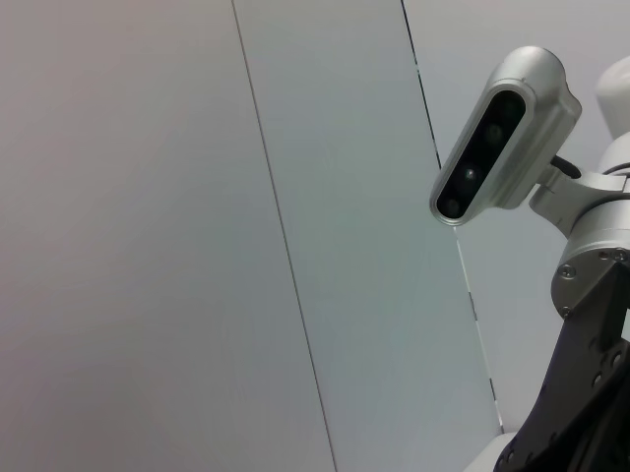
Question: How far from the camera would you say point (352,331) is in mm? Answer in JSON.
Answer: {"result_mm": 678}

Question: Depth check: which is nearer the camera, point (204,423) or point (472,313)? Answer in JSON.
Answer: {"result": "point (204,423)"}

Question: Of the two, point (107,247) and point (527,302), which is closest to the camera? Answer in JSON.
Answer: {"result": "point (107,247)"}

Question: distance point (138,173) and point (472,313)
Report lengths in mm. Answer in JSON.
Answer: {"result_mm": 609}

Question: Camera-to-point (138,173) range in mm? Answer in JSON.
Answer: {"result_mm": 484}

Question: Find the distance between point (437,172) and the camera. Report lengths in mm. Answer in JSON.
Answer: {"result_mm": 912}

